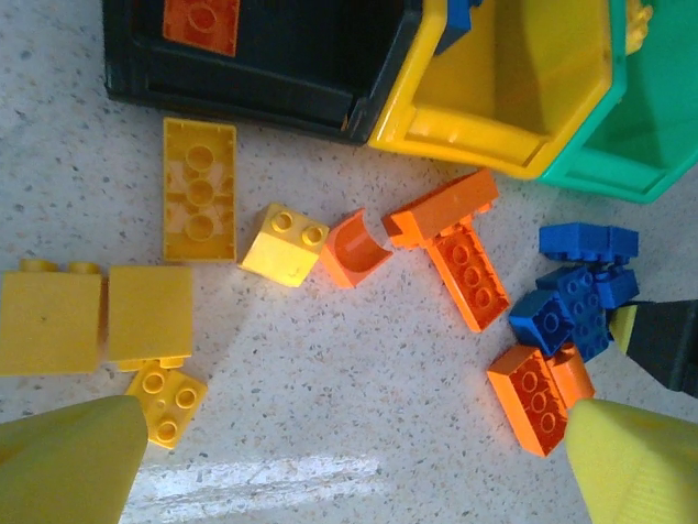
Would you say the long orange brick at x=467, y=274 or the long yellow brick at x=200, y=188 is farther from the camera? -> the long orange brick
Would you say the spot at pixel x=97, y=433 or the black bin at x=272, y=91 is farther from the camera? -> the black bin at x=272, y=91
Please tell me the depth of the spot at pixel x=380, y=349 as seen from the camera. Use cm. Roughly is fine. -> 25 centimeters
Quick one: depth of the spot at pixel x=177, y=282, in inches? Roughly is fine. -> 7 inches
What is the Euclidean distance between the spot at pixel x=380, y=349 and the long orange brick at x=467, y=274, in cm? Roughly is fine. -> 7 centimeters
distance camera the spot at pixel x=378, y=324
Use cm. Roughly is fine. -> 25 centimeters
